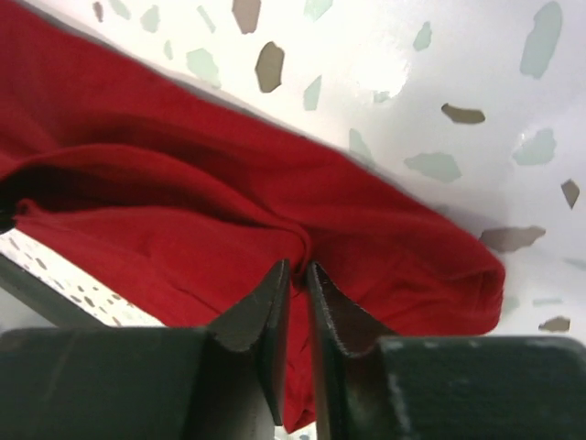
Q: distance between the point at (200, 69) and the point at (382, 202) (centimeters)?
9.8 cm
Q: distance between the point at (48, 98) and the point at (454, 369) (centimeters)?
23.4 cm
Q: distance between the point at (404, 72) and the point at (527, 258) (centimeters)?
8.8 cm
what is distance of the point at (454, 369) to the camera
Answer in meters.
0.032 m
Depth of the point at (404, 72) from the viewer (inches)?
4.8 in
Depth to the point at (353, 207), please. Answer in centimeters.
15.3 cm
